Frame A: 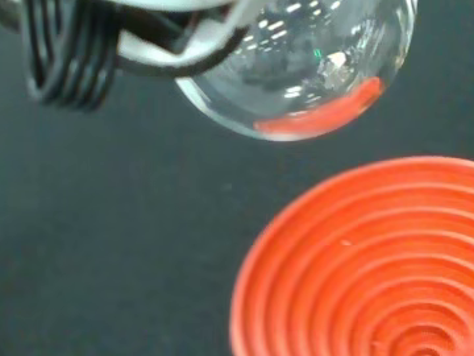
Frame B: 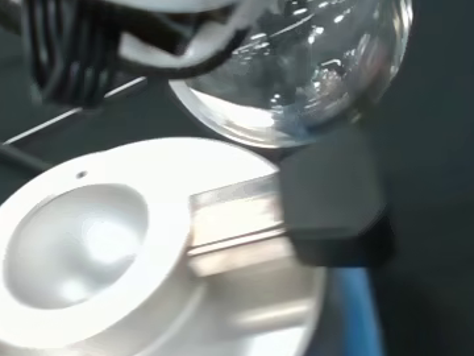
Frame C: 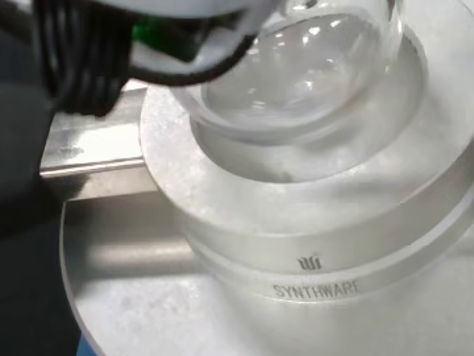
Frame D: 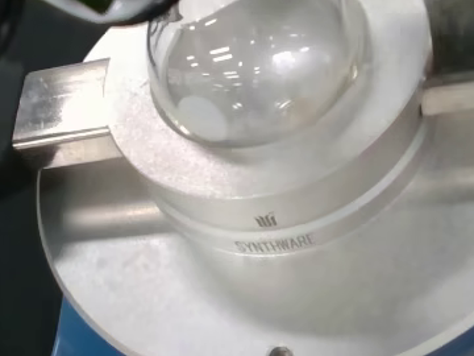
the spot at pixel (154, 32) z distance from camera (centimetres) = 18.1
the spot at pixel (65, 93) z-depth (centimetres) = 21.1
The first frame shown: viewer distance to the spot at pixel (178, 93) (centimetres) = 38.8
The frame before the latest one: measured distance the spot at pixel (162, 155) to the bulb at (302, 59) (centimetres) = 4.0
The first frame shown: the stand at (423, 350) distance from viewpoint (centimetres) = 23.5
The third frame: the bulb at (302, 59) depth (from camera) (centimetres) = 16.1
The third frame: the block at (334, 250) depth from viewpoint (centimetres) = 16.4
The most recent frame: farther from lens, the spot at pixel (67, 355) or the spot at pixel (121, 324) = spot at pixel (67, 355)
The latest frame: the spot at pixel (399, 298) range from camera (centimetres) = 17.9
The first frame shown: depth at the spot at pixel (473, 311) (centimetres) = 23.3
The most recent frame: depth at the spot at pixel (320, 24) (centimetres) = 17.2
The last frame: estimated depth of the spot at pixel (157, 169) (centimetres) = 18.3
